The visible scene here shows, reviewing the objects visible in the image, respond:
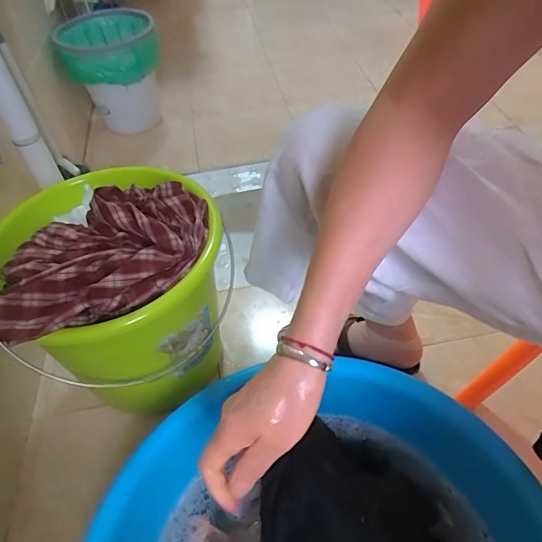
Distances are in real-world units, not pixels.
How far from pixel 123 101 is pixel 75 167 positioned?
0.903ft

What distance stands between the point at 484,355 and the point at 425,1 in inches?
51.04

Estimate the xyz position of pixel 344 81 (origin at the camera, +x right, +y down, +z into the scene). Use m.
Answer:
(0.250, -0.646, 1.434)

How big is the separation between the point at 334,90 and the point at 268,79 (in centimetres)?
22.5

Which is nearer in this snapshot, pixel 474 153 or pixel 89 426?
pixel 474 153

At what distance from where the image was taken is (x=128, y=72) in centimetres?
108.3

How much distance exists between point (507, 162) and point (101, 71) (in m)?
1.031

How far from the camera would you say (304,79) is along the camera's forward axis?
1.425 m

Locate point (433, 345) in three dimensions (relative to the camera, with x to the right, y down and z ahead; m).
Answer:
(0.292, 0.133, 0.766)

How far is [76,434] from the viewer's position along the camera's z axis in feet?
2.317

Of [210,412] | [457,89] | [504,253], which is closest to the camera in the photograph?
[457,89]

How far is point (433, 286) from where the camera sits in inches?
17.79

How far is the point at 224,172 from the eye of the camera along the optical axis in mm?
1154

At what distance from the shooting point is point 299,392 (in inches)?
12.30

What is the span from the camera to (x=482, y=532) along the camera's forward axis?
52.1 cm

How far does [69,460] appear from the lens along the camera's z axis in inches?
26.96

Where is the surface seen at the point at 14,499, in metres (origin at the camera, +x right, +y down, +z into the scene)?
(-0.376, 0.335, 0.631)

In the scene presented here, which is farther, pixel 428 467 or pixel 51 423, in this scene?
pixel 51 423

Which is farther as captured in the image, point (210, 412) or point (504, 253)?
point (210, 412)

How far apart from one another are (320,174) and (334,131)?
1.65 inches

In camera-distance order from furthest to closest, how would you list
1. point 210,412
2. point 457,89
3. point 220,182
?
point 220,182
point 210,412
point 457,89

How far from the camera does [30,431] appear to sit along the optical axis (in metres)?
0.687

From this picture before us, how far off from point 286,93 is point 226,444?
1291mm
